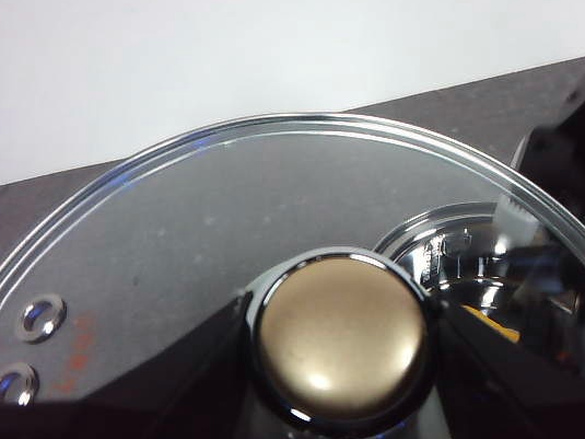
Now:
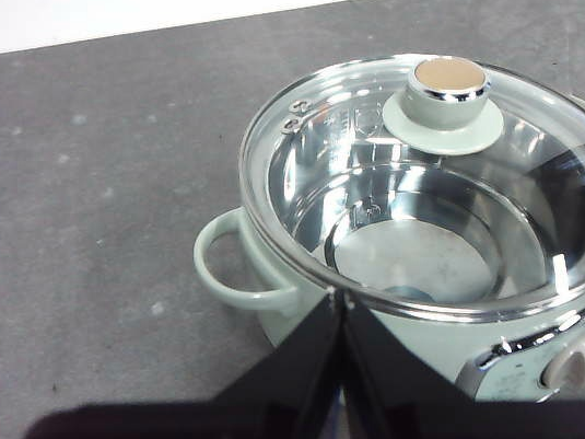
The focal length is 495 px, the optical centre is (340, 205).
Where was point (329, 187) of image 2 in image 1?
hidden
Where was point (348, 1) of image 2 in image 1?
[433, 92]
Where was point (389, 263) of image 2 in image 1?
hidden
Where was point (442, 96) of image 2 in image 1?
hidden
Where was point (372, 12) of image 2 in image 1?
[455, 103]
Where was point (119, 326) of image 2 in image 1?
hidden
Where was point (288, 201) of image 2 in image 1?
hidden
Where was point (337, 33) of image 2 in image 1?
[423, 127]
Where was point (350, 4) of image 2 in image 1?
[435, 95]
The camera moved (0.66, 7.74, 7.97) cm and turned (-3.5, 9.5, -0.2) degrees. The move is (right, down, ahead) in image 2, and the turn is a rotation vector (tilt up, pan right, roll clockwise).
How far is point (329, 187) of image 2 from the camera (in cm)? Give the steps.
In image 1: hidden, so can't triangulate
Estimated depth ≈ 39.2 cm
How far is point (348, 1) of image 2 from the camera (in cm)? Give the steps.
In image 1: (433, 92)
Lens distortion: small
Without the rotation = (433, 92) rotated by (3.5, -9.5, 0.2) degrees = (351, 62)
Disparity in y = 62 − 1 = 61 px
Pixels from centre = 62 − 205 = -143 px
Depth = (focal length × move down − pixels from centre × move ahead) ÷ disparity = (495 × 7.74 − (-143) × 7.97) ÷ 61 = (3831.3 − (-1139.71)) ÷ 61 = 4971.01 ÷ 61 = 81.5 cm
